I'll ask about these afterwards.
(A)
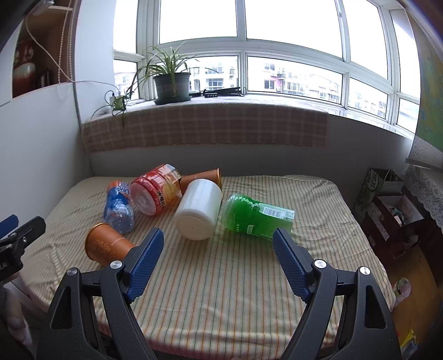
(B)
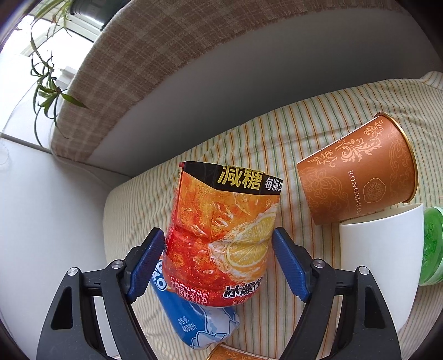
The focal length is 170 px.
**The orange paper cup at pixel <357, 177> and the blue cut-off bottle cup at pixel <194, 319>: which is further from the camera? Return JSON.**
{"estimate": "blue cut-off bottle cup"}

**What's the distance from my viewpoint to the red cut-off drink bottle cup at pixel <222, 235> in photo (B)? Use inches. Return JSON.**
{"estimate_in": 3.6}

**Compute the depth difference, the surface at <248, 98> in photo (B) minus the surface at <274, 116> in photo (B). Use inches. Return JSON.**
{"estimate_in": 3.6}

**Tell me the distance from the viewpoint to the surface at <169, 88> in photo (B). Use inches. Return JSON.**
{"estimate_in": 9.2}

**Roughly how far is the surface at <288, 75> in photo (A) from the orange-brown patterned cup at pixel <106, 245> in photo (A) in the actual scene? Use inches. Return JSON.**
{"estimate_in": 55.1}

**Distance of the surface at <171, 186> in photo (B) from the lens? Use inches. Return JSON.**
{"estimate_in": 9.4}

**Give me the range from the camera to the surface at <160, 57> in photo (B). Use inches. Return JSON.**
{"estimate_in": 7.0}

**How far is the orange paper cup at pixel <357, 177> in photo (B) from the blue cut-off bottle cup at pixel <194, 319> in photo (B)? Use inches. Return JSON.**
{"estimate_in": 6.5}

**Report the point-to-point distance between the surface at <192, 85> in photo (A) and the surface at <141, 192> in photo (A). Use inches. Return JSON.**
{"estimate_in": 44.0}

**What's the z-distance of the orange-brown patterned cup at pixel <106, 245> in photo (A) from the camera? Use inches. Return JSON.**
{"estimate_in": 7.9}

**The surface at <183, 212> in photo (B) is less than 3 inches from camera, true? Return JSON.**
{"estimate": false}

